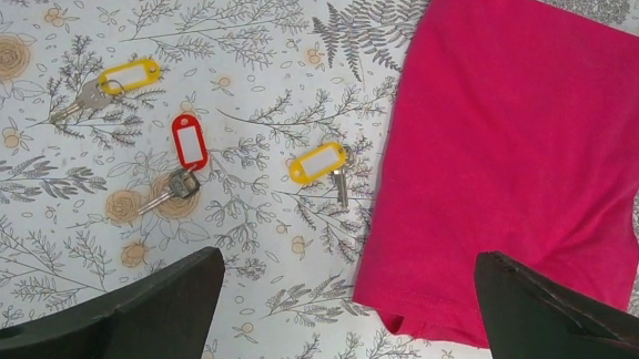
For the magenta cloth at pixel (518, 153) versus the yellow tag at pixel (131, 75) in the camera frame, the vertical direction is down.
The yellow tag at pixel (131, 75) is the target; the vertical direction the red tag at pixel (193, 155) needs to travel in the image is up.
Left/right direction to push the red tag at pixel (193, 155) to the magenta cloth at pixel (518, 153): right.
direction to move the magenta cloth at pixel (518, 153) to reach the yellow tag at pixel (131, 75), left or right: left
